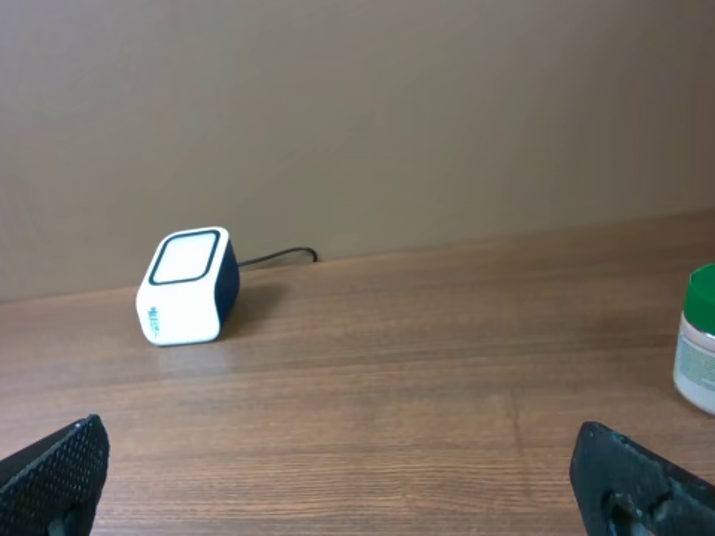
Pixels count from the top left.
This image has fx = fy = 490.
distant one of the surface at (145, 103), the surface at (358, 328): the surface at (145, 103)
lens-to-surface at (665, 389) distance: 0.352 m
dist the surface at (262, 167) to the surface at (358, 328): 0.244 m
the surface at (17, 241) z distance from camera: 0.664 m
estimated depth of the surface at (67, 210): 0.638 m
